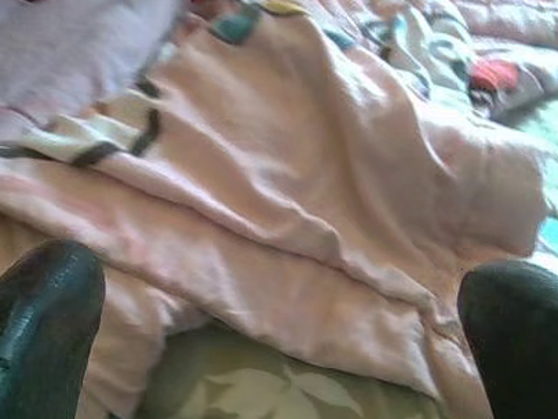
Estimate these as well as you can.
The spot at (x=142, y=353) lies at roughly 28.8 cm from the camera.
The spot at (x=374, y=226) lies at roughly 35.2 cm from the camera.
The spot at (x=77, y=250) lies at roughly 9.3 cm from the camera.
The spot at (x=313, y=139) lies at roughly 36.3 cm from the camera.
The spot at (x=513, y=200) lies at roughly 35.2 cm from the camera.
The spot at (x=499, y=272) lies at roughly 9.3 cm from the camera.
